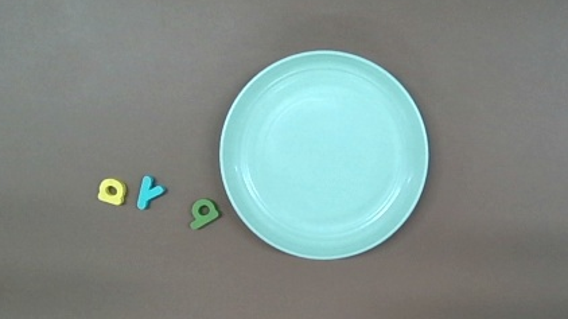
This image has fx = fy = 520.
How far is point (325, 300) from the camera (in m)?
0.549
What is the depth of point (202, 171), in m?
0.527
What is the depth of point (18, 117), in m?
0.521
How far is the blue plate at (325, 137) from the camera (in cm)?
49.5
